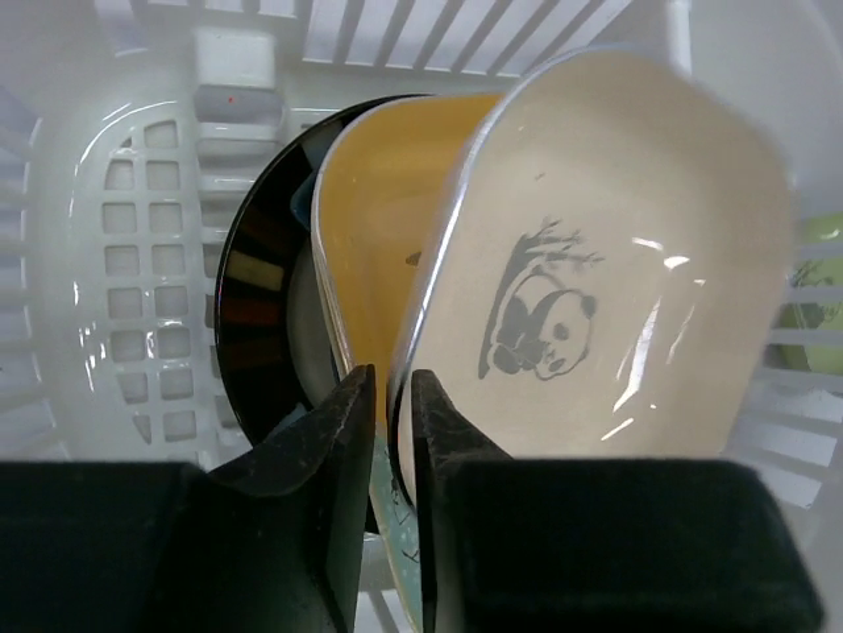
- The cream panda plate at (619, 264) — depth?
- approx. 21cm
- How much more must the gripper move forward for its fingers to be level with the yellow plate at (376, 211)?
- approx. 8cm
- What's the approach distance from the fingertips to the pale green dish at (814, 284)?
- approx. 10cm
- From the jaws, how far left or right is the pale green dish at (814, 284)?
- right by 21cm
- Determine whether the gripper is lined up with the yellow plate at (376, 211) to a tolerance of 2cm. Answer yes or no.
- yes
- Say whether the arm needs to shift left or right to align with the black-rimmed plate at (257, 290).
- left
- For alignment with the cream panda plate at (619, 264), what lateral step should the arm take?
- right by 9cm
